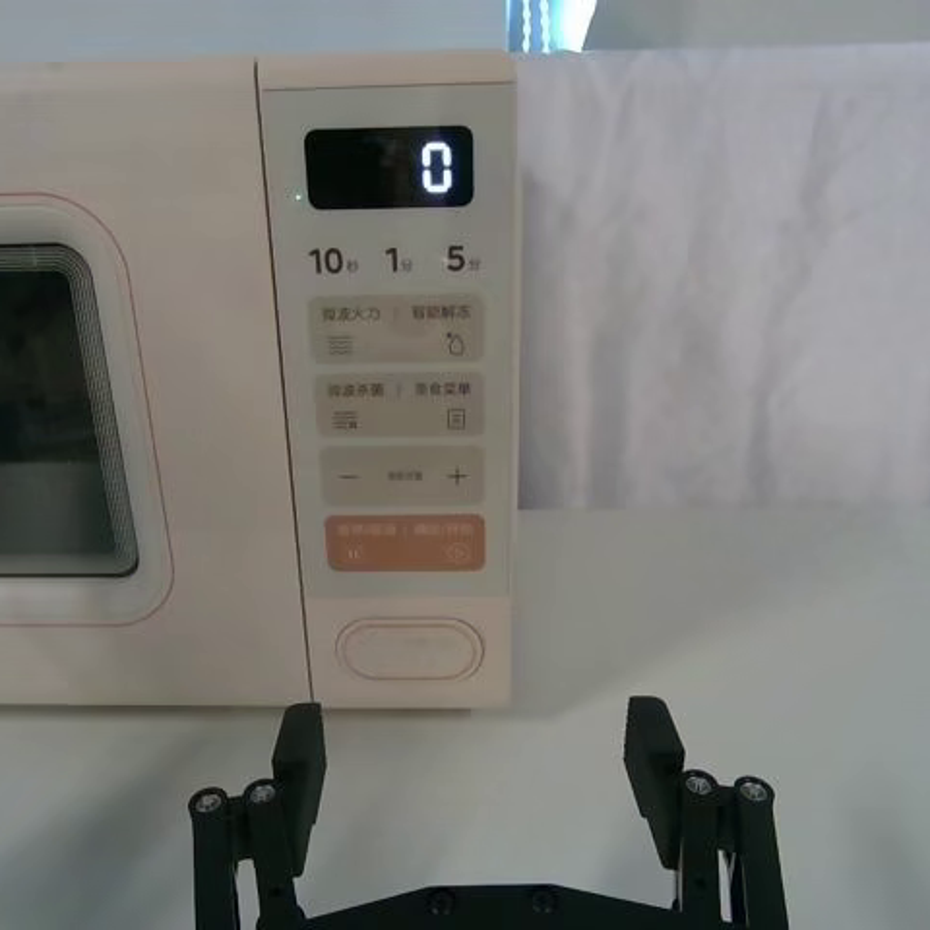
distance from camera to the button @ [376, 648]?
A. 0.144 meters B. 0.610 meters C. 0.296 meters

C

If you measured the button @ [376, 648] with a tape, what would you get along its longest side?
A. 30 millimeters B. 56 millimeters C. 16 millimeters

B

